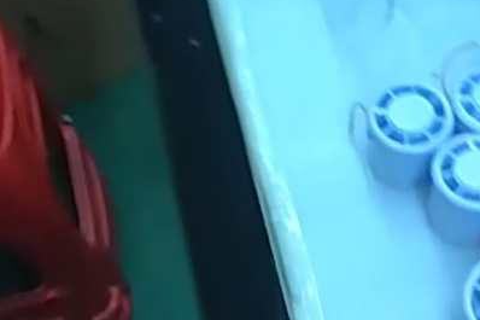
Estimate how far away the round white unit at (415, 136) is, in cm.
53.8
